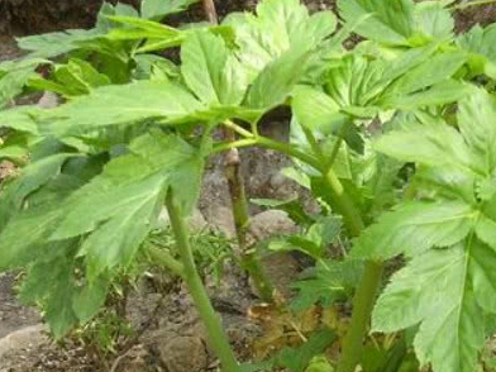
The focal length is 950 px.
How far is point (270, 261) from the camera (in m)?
3.092
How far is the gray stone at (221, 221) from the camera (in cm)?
383.8
